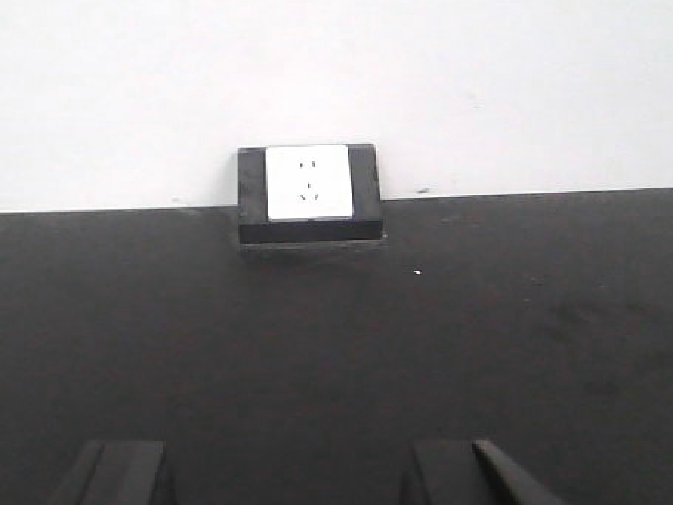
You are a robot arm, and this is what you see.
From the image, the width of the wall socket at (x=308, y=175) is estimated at 85mm.
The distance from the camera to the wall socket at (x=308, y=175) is 748mm.
